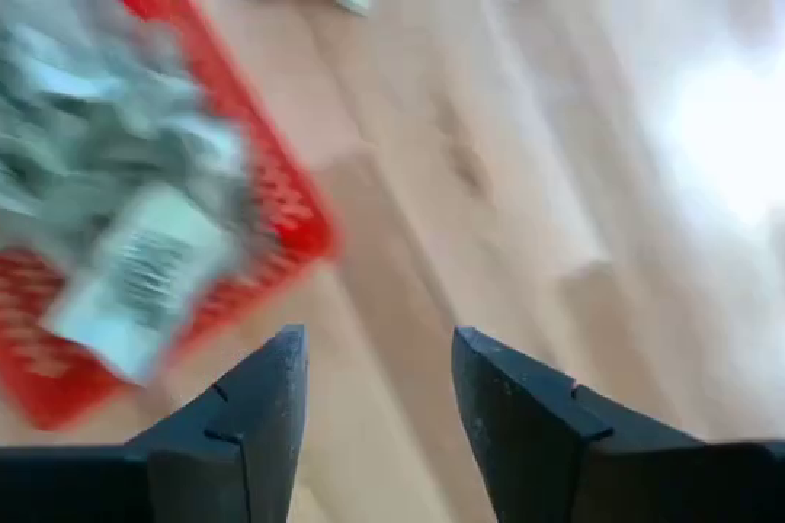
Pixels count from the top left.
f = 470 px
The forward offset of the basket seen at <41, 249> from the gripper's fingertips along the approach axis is 6 cm.
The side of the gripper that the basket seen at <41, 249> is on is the left.
